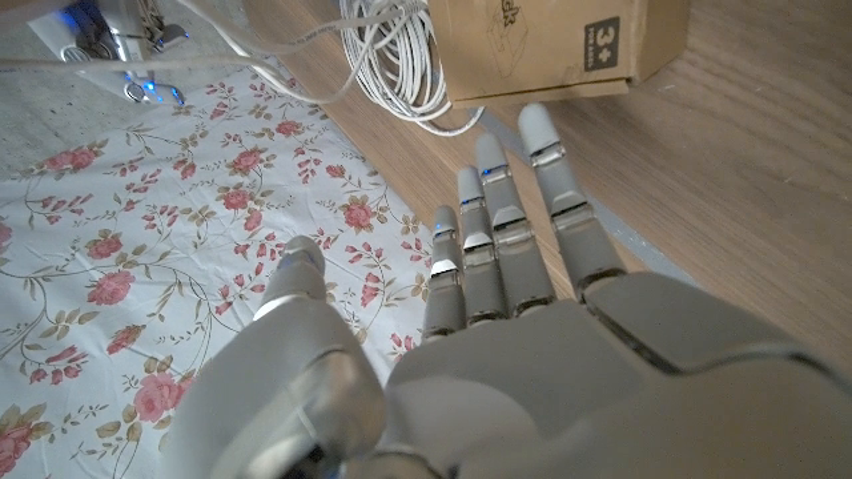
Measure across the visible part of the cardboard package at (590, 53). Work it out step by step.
True span ~ 15.4 cm
Edges: (439, 53), (678, 53)
Span in the image = 678 - 439 = 239 px
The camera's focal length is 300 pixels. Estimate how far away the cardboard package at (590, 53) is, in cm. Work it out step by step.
Distance from the camera = focal length * true span / span in the image = 300 * 15.4 / 239 = 19.3 cm
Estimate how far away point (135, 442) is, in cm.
36.9
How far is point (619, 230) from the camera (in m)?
0.271
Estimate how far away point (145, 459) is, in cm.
36.2
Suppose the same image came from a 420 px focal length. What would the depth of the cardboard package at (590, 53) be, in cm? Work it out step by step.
Distance from the camera = focal length * true span / span in the image = 420 * 15.4 / 239 = 27.1 cm
